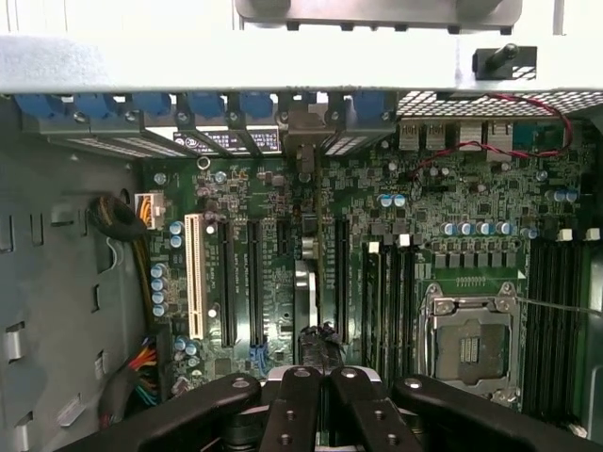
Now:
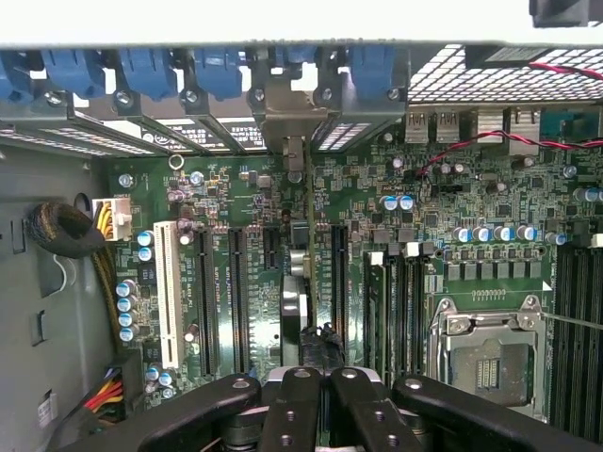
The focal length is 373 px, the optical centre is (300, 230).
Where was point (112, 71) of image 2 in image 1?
[174, 96]
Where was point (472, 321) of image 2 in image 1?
[455, 304]
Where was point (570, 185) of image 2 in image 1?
[542, 188]
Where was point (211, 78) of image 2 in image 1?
[251, 105]
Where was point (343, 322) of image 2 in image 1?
[344, 303]
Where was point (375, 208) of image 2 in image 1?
[373, 205]
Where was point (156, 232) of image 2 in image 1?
[187, 222]
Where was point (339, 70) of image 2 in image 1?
[344, 97]
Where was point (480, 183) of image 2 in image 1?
[464, 184]
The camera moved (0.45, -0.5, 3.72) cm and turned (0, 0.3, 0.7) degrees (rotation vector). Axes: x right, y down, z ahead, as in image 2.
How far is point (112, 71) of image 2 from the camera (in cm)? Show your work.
Same point in image 1: (174, 96)
Lens distortion: small
Corrected for the turn = (174, 96) rotated by (0, -0.3, -0.7) degrees = (170, 97)
Shift in x = 170 - 112 = 58 px
Pixels from centre = 170 - 300 = -130 px
Depth = (focal length · move right - pixels from centre · move ahead) / shift = (373 · 0.45 - (-130) · 3.72) / 58 = (167.85 - (-483.6)) / 58 = 651.45 / 58 = 11.2 cm
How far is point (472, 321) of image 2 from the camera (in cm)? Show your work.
Same point in image 1: (455, 304)
Lens distortion: small
Corrected for the turn = (455, 304) rotated by (0, -0.3, -0.7) degrees = (454, 302)
Shift in y = 302 - 321 = -19 px
Pixels from centre = 302 - 230 = 72 px
Depth = (focal length · move down - pixels from centre · move ahead) / shift = (373 · (-0.5) - 72 · 3.72) / (-19) = (-186.5 - 267.84) / (-19) = -454.34 / (-19) = 23.9 cm
